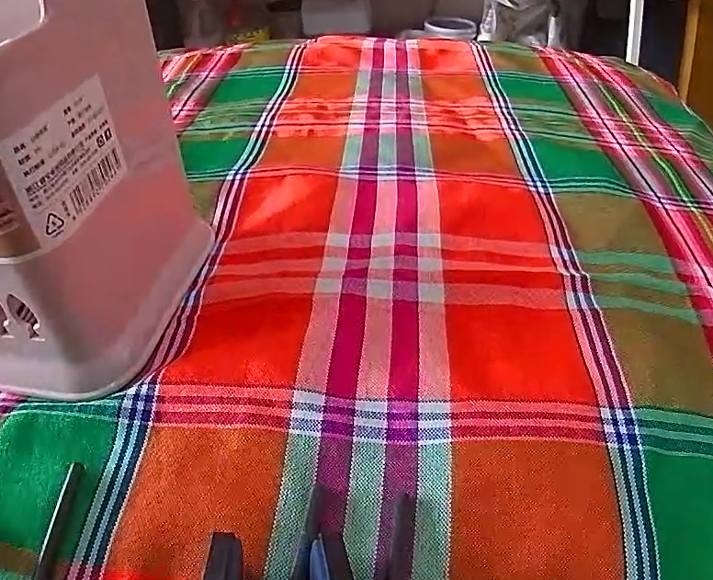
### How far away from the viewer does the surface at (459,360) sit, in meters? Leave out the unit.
0.163

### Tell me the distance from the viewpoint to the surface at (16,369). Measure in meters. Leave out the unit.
0.162

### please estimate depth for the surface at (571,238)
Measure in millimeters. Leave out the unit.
211

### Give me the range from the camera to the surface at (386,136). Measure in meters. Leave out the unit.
0.287

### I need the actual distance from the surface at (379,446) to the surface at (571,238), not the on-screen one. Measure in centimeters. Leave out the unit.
12.3

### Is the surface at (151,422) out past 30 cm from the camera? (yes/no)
no

